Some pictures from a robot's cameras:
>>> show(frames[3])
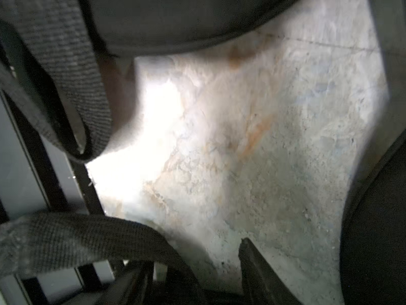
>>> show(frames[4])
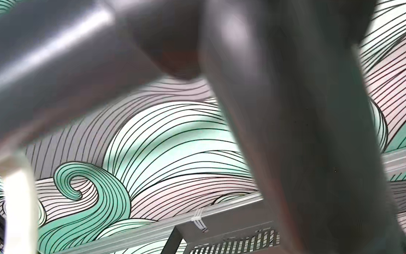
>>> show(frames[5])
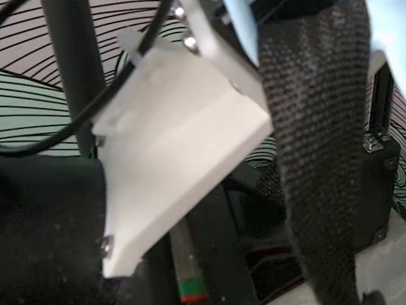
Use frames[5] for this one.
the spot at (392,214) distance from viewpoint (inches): 31.9
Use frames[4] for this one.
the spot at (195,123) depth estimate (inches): 20.6
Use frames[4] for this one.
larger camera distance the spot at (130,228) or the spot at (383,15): spot at (130,228)
